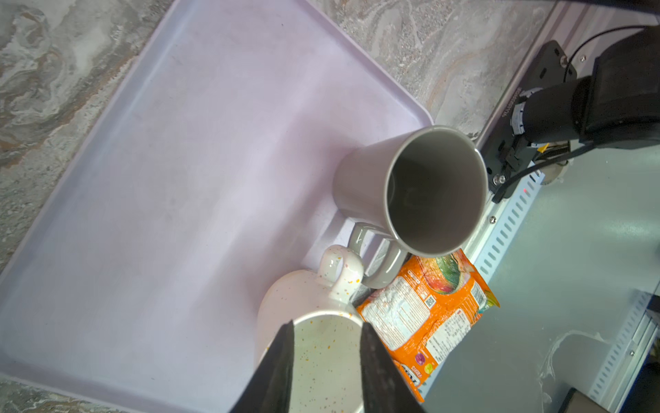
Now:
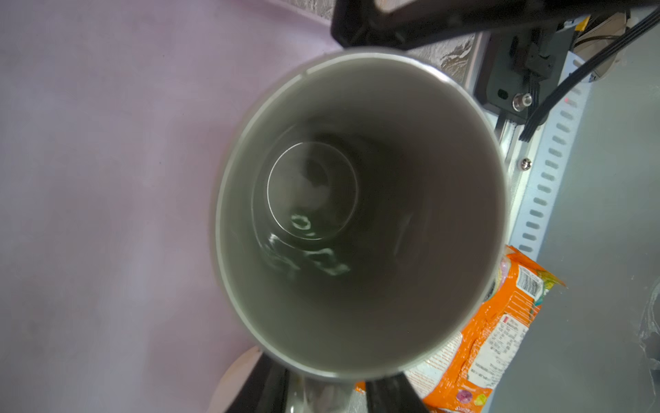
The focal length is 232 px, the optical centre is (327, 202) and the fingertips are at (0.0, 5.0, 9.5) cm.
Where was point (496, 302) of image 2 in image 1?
[455, 297]
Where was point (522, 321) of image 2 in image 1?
[468, 319]
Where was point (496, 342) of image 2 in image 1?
[449, 327]
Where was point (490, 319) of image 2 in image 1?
[449, 308]
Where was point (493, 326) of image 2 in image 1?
[449, 315]
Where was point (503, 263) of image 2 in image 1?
[466, 273]
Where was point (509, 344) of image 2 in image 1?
[457, 331]
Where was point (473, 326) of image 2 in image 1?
[437, 309]
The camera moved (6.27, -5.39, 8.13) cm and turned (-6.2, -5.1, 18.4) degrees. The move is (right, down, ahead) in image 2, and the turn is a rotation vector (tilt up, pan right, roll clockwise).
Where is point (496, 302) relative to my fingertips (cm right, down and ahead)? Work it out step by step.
In image 1: (455, 297)
Lens distortion: small
With the camera's turn undone = (455, 297) rotated by (6.2, 5.1, -18.4) degrees = (500, 225)
Parallax in y = 225 − 302 = -77 px
Pixels from centre = 225 − 202 = 23 px
Depth = (focal length × move down − pixels from centre × move ahead) / parallax = (232 × (-5.39) − 23 × 8.13) / (-77) = (-1250.48 − 186.99) / (-77) = -1437.47 / (-77) = 18.7 cm
Right of the camera ≈ 13.7 cm
Down from the camera ≈ 7.5 cm
From the fingertips = (right, down, depth) − fingertips = (13.7, 7.5, 18.7) − (0.0, 5.0, 9.5) = (13.7, 2.5, 9.2) cm
Between the fingers? no
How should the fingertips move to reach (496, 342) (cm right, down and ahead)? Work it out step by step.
In image 1: (449, 327)
Lens distortion: small
With the camera's turn undone = (449, 327) rotated by (6.2, 5.1, -18.4) degrees = (501, 255)
Parallax in y = 255 − 342 = -87 px
Pixels from centre = 255 − 202 = 53 px
Depth = (focal length × move down − pixels from centre × move ahead) / parallax = (232 × (-5.39) − 53 × 8.13) / (-87) = (-1250.48 − 430.89) / (-87) = -1681.37 / (-87) = 19.3 cm
Right of the camera ≈ 14.1 cm
Down from the camera ≈ 11.0 cm
From the fingertips = (right, down, depth) − fingertips = (14.1, 11.0, 19.3) − (0.0, 5.0, 9.5) = (14.1, 6.0, 9.8) cm
Between the fingers? no
